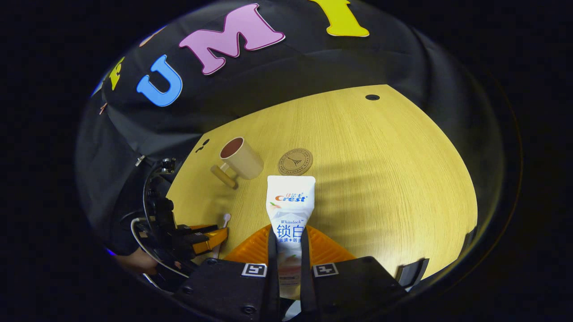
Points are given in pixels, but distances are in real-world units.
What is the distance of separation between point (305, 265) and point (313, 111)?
529 millimetres

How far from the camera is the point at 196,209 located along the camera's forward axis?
0.39 meters

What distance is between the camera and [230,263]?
2.42 inches

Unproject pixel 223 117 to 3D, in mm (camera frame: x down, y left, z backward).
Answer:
(-300, 355, -708)

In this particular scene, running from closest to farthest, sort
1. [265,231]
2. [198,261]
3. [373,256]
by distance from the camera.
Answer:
[265,231], [373,256], [198,261]

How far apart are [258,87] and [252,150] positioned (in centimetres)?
39.9

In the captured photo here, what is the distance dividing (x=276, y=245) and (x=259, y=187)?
251mm

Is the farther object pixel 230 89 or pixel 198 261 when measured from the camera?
pixel 230 89

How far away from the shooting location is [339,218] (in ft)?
0.74

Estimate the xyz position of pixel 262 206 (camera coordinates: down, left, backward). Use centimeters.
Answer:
(10.2, 5.3, -30.2)

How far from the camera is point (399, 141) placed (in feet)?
0.88

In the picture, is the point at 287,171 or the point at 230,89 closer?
the point at 287,171

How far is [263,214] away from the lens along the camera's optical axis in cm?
28.6

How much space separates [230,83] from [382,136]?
2.058 feet

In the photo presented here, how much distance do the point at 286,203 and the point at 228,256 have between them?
0.08 m

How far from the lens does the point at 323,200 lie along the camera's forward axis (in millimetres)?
261

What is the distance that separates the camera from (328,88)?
1.785ft

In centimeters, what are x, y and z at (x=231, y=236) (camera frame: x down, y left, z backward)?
(18.5, 12.8, -27.5)

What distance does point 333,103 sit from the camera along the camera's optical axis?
483 millimetres

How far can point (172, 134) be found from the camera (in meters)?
0.75

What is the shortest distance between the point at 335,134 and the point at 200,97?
65.6 centimetres

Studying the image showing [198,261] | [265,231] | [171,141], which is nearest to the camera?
[265,231]

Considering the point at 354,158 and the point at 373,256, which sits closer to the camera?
the point at 373,256
